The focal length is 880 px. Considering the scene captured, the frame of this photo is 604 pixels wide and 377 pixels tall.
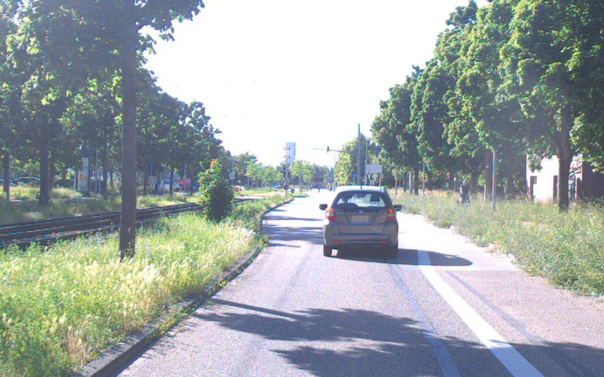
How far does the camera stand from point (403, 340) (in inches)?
343

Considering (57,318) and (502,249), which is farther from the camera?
(502,249)

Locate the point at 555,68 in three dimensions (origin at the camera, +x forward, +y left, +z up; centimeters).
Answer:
(2331, -682, 310)

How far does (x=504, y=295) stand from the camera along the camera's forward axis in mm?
12189

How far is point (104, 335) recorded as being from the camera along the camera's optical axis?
8.06 m

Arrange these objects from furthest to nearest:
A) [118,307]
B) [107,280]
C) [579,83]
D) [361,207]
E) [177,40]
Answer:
[579,83]
[361,207]
[177,40]
[107,280]
[118,307]

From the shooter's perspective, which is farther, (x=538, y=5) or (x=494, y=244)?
(x=538, y=5)

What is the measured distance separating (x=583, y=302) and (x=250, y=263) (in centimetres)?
750

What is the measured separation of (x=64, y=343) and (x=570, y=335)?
194 inches

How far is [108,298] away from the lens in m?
9.08

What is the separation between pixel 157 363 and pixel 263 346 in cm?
115

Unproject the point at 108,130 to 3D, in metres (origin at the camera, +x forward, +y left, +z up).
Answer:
(54.96, 11.69, 3.39)

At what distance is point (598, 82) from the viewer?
74.4 ft

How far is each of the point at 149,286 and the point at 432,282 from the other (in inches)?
208

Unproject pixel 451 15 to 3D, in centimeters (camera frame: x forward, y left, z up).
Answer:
(6191, -1057, 1169)

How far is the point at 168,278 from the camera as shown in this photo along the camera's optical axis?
37.4ft

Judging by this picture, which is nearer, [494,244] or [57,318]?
[57,318]

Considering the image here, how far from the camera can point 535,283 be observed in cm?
1383

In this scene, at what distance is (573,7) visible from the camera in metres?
27.8

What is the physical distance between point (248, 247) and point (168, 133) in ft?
159

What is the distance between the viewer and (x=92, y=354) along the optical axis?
7.50 meters

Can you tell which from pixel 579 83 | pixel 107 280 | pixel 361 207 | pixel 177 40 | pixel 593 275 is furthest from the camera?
pixel 579 83

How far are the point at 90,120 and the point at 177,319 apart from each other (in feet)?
152
